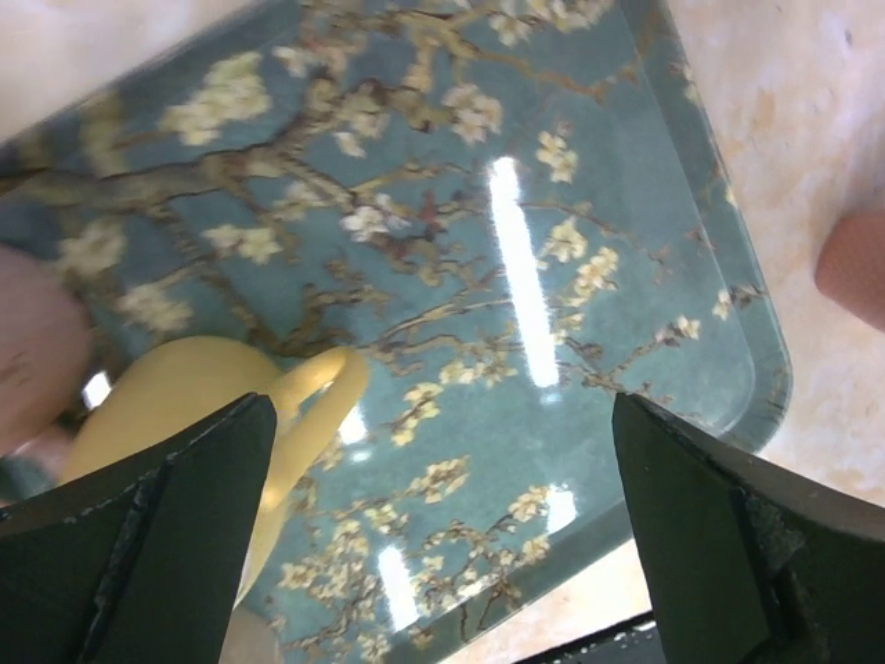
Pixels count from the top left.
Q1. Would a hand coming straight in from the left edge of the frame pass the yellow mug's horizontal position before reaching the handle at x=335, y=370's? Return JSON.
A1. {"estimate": "yes"}

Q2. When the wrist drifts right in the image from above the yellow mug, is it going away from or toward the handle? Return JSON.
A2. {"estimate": "toward"}

